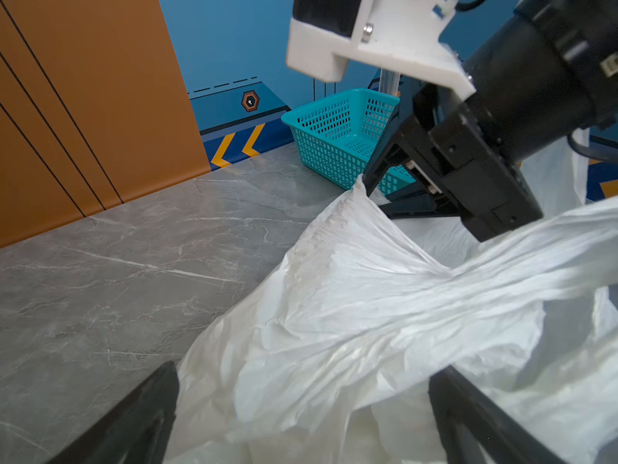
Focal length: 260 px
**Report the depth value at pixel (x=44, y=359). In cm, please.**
32.5 cm.

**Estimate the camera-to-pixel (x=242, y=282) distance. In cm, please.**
39.3 cm.

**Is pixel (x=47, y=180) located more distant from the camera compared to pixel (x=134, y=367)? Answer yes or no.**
Yes.

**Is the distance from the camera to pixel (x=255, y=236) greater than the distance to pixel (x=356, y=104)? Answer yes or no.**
No.

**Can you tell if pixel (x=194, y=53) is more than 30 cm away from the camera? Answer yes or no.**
Yes.

